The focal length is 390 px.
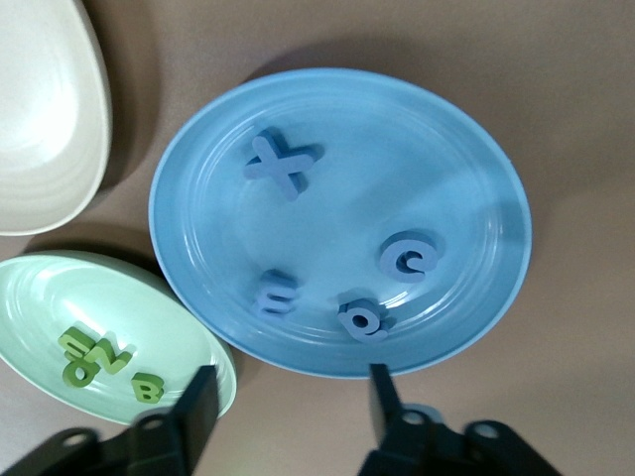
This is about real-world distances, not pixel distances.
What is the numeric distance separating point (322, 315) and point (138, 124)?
158mm

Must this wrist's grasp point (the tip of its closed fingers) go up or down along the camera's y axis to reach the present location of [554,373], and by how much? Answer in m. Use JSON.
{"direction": "down", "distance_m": 0.035}

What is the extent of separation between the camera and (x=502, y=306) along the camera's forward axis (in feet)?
0.666

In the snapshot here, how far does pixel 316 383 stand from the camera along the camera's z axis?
314 mm

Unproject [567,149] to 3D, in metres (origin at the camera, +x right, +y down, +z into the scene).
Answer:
(0.116, -0.042, 0.178)

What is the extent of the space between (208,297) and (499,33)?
0.675 feet

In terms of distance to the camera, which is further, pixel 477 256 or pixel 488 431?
pixel 477 256

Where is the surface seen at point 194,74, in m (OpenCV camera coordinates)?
(-0.059, -0.079, 0.182)

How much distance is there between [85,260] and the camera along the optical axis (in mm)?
231

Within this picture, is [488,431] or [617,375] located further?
[617,375]

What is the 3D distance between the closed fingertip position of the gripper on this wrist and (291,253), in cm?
8.5

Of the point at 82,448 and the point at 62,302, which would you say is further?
the point at 62,302

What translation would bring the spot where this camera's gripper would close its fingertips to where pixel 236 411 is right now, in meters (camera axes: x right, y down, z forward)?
(-0.067, 0.100, 0.192)

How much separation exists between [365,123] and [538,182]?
92 millimetres

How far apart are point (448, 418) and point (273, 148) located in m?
0.268

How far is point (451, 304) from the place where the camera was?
227 mm

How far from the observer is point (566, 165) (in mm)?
182

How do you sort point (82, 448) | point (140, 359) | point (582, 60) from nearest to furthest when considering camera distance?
1. point (82, 448)
2. point (582, 60)
3. point (140, 359)

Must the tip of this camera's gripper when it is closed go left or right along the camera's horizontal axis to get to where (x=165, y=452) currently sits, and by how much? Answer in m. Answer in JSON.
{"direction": "left", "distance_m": 0.027}

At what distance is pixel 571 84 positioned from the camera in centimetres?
16.2

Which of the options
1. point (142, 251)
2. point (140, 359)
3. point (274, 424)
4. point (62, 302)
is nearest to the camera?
point (142, 251)

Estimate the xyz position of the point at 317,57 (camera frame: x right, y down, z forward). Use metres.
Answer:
(-0.001, -0.081, 0.170)

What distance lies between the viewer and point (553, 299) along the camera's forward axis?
23.0cm

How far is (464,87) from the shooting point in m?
0.169

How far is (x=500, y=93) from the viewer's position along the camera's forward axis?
16.8cm

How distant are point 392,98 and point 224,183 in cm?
9.8

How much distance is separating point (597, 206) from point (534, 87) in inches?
2.91
